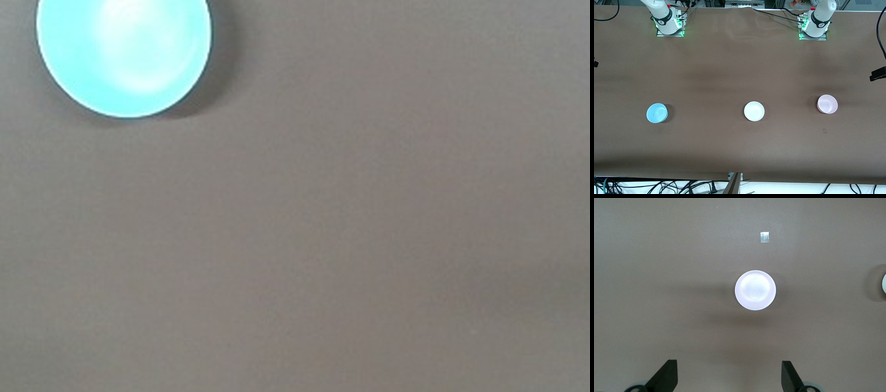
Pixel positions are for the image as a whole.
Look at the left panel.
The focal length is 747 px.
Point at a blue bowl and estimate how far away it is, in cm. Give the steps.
Location: (125, 29)
Edges: (37, 29), (212, 29)
Apparent size = 212 − 37 = 175 px
True size ≈ 12.1 cm
Distance = focal length × true size / apparent size = 747 × 12.1 / 175 = 51.6 cm
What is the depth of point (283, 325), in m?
0.602
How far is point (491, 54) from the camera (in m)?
0.551
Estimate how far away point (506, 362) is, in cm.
60.7
